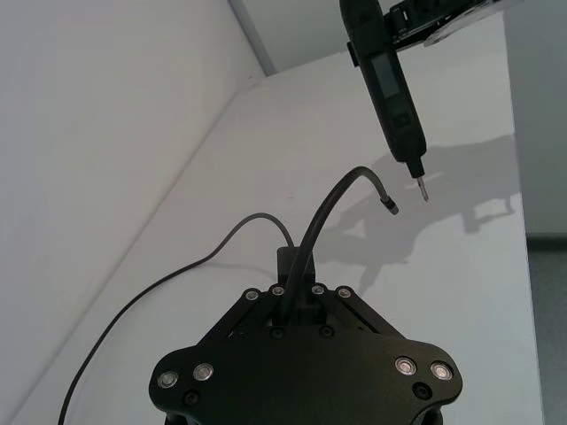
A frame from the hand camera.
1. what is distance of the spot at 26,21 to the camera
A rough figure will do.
Roughly 45 centimetres from the viewpoint.
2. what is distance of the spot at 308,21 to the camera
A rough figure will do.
Roughly 77 centimetres from the viewpoint.
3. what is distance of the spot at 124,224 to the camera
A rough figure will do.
Roughly 55 centimetres from the viewpoint.
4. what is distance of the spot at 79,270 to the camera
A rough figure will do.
Roughly 47 centimetres from the viewpoint.
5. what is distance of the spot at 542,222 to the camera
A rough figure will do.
Roughly 98 centimetres from the viewpoint.
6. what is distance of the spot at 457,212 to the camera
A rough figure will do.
Roughly 32 centimetres from the viewpoint.
